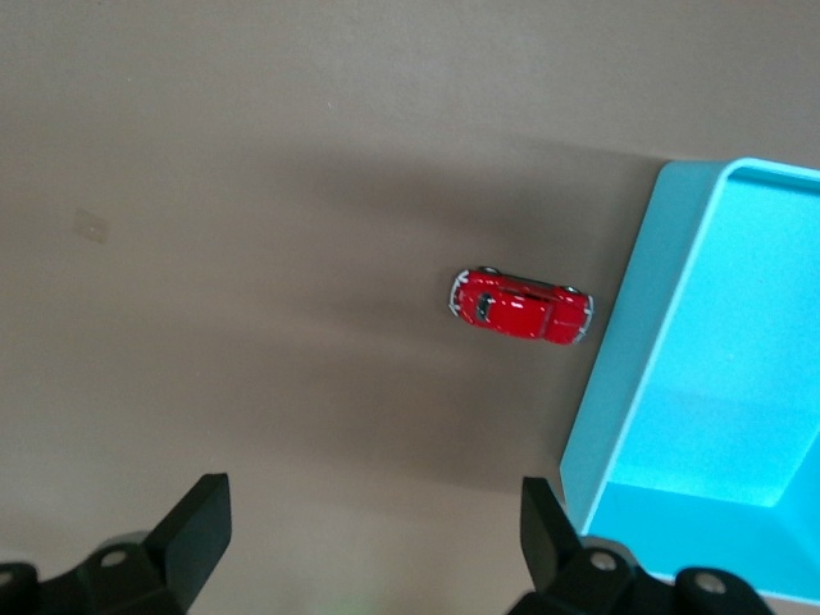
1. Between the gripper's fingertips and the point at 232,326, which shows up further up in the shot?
In the shot, the point at 232,326 appears further up.
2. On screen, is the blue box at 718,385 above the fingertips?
Yes.
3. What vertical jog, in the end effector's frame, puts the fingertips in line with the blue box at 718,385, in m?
In gripper coordinates, the vertical correction needed to align with the blue box at 718,385 is 0.040 m down.
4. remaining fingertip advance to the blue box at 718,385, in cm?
27.1 cm along the approach axis.
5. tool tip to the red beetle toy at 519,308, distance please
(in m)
The red beetle toy at 519,308 is 0.247 m away.
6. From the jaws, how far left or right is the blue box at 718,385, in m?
Roughly 0.286 m right.
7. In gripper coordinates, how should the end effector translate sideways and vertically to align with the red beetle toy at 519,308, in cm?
Move the gripper 9.5 cm right and 3.5 cm up.
